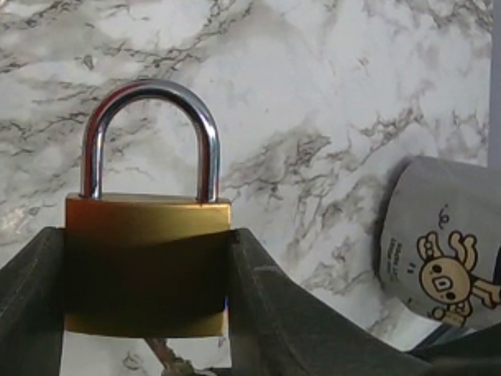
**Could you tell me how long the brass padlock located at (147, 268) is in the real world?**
5.6 cm

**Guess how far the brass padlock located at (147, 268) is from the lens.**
13.9 cm

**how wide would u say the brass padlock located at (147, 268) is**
3.5 cm

